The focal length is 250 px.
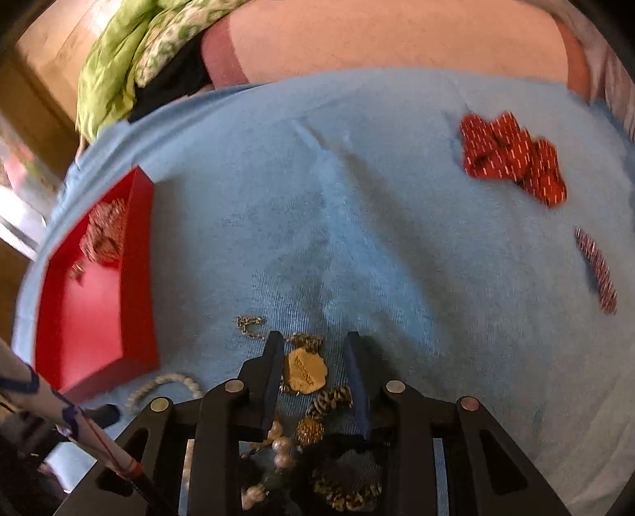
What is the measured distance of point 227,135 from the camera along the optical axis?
0.873ft

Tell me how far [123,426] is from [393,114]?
1.203 feet

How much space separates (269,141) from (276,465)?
10.29 inches

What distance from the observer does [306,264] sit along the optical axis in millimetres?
151

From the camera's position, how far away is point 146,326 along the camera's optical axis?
148 millimetres

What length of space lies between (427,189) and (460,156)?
0.05 meters

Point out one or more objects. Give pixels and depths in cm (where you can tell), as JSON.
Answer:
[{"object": "striped clip", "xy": [598, 270]}, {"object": "red dotted scrunchie", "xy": [512, 159], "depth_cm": 12.0}, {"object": "gold pendant", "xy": [306, 371], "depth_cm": 11.7}]

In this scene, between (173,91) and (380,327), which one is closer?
(380,327)

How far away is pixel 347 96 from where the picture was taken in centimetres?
25.1

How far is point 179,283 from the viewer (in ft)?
0.56

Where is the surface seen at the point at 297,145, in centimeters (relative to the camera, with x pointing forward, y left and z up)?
(21.5, 1.8, 10.4)

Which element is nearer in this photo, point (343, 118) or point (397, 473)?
point (397, 473)

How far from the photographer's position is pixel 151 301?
169mm

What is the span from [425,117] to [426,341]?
207 mm

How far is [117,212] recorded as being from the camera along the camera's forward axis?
0.20 meters

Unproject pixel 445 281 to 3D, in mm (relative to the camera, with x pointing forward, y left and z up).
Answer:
(124, -70, -12)

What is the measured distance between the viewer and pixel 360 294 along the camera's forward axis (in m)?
0.13

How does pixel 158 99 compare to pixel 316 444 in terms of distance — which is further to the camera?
pixel 158 99
